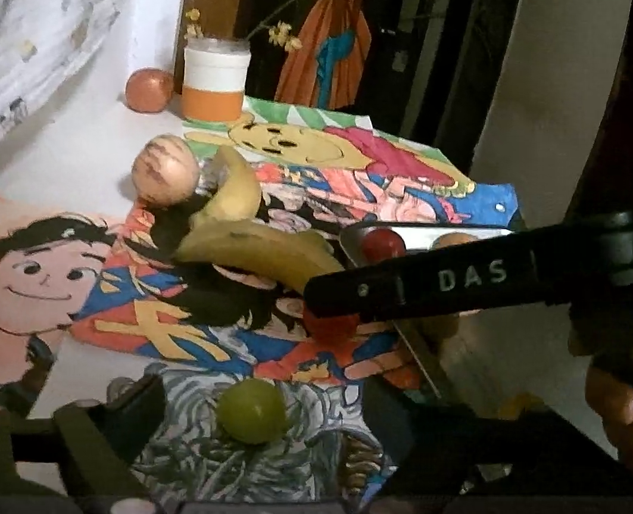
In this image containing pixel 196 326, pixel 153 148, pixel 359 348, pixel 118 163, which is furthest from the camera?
pixel 118 163

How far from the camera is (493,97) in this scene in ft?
5.28

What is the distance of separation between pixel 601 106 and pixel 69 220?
1.26 metres

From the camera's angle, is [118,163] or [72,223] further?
[118,163]

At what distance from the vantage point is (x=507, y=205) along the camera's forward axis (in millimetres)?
448

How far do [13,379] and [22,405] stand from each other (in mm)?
17

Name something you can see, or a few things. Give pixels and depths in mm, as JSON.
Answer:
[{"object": "green grape", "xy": [251, 409], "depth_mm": 160}]

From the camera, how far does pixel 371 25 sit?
1296 millimetres

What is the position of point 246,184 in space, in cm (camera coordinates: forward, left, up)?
(32.5, 5.1, 5.5)

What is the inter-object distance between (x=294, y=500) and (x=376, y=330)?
4.98 inches

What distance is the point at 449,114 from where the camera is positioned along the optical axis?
235.3cm

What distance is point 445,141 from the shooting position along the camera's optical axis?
237.2cm

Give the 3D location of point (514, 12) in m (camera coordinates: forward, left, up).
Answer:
(1.441, -0.819, 0.969)

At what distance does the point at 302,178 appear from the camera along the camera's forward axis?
16.20 inches

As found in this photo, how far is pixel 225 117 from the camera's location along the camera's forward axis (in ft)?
1.76

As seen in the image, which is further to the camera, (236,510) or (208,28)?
(208,28)

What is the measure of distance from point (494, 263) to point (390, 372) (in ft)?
0.40

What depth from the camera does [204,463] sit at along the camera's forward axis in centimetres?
14.9
